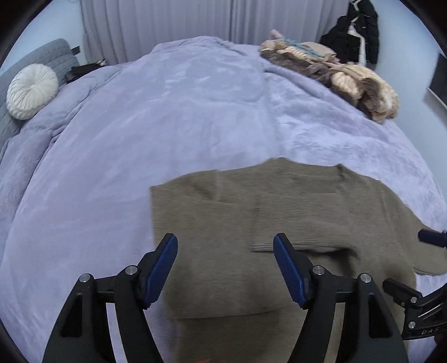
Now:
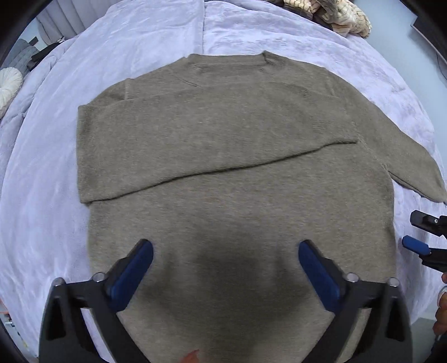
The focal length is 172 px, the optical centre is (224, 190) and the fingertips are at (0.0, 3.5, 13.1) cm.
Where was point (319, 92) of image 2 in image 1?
[376, 208]
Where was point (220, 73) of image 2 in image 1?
[309, 189]
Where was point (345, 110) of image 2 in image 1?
[391, 221]
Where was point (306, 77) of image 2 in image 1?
[369, 194]
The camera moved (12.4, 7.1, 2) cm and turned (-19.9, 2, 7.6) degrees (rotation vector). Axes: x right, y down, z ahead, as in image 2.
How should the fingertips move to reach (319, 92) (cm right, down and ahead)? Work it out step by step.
Same point in image 1: (376, 208)
Lens distortion: too large to triangulate
Depth ≈ 20.7 cm
Right of the camera ≈ 14.8 cm
Down from the camera ≈ -15.4 cm
From the fingertips = (right, down, depth) − fingertips = (14.8, -15.4, 20.7) − (0.0, 3.5, 13.1) = (14.8, -18.9, 7.6) cm
Would closing now pinch that exact spot? no
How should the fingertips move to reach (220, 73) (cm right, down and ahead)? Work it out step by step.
Same point in image 1: (309, 189)
Lens distortion: too large to triangulate
Depth ≈ 21.4 cm
Right of the camera ≈ -0.6 cm
Down from the camera ≈ -17.4 cm
From the fingertips = (right, down, depth) − fingertips = (-0.6, -17.4, 21.4) − (0.0, 3.5, 13.1) = (-0.6, -20.9, 8.3) cm
Would closing now pinch that exact spot? no
